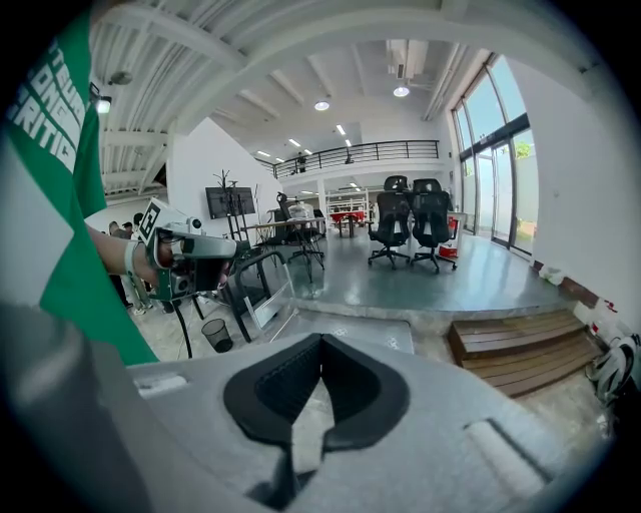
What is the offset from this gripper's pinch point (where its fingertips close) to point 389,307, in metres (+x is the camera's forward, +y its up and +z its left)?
(1.106, -0.345, -0.585)

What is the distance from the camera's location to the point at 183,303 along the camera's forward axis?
6.779 feet

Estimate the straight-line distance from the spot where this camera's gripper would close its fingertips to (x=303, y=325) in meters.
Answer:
1.29

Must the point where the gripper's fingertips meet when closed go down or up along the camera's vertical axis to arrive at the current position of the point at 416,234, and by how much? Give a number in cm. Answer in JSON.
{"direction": "up", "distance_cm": 38.8}

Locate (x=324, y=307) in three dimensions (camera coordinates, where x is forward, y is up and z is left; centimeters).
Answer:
(141.2, -44.3, -2.1)

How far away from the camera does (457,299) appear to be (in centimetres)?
111.6

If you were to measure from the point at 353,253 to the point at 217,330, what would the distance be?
2.35 meters

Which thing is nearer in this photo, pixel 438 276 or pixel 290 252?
pixel 438 276

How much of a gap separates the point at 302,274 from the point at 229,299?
1.09m

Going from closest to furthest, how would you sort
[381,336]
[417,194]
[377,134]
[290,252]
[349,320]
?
[381,336], [349,320], [417,194], [290,252], [377,134]

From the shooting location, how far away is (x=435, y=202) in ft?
4.54

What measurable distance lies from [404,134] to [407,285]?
677.3 cm

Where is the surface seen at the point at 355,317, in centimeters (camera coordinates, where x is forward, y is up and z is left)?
(131.0, -51.0, -30.0)

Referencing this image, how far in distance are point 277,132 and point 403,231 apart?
7737 millimetres

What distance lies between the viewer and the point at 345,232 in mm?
5068

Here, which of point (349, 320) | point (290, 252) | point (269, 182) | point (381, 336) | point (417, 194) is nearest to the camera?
point (381, 336)

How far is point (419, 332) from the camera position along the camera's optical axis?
1.15 metres

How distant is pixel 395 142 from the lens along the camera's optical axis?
4928 mm

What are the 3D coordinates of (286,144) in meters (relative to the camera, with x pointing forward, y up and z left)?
(6.197, 5.607, 1.684)

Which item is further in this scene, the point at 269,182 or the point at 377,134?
the point at 377,134

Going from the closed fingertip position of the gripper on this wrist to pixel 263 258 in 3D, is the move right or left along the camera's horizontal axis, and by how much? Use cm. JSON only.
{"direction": "left", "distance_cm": 42.4}

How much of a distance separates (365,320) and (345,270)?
92.8 centimetres

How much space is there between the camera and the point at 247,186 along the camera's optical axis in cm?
369.2

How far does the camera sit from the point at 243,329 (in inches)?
49.98

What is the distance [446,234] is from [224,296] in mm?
2684

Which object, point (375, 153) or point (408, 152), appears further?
point (375, 153)

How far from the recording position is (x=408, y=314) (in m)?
1.14
